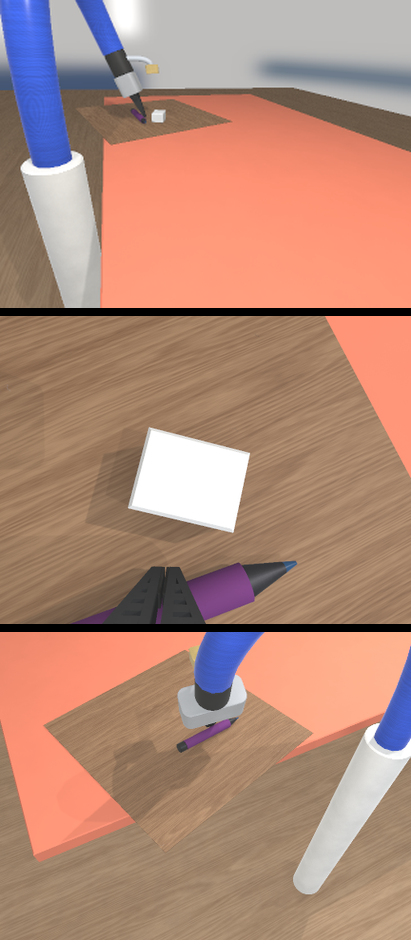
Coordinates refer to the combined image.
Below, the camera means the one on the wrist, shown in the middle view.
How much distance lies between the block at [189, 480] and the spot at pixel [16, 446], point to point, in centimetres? I get 8.6 centimetres.
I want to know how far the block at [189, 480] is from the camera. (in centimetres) Approximately 10.3 centimetres.
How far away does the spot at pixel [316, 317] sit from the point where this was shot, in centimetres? Estimated at 15.7 centimetres.
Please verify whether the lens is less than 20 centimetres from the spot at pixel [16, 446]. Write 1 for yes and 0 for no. 1
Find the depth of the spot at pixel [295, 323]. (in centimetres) Approximately 15.4 centimetres.
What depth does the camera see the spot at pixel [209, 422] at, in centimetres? It's roughly 13.7 centimetres from the lens.
